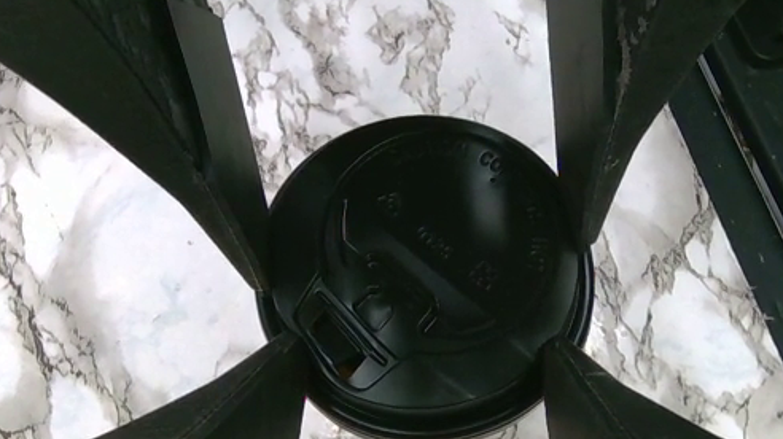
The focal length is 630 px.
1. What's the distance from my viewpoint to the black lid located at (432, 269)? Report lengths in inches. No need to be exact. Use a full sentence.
In camera coordinates, the black lid located at (432, 269) has a depth of 6 inches.
